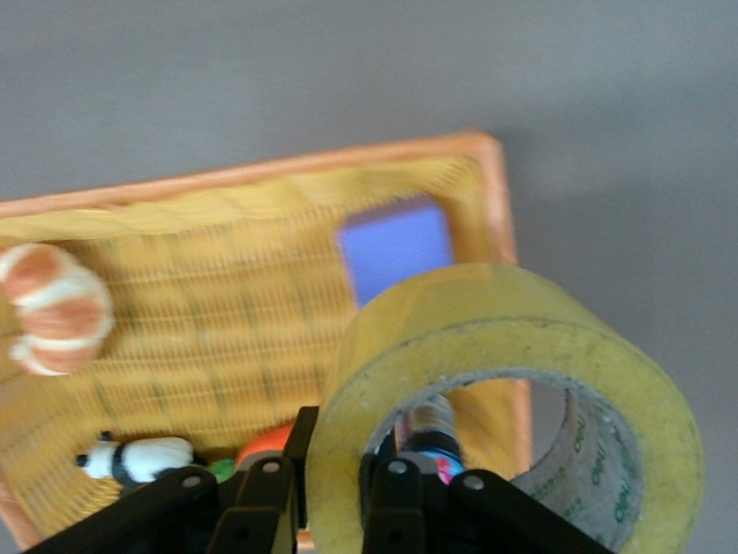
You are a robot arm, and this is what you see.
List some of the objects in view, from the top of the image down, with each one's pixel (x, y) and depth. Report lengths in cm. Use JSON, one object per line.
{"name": "blue block", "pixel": [383, 247], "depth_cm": 26.1}
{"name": "yellow wicker basket", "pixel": [230, 289], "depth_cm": 33.8}
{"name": "brown and white croissant", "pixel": [63, 309], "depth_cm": 29.5}
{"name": "small bottle", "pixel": [427, 429], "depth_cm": 30.3}
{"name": "panda figurine", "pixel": [134, 464], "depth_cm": 35.0}

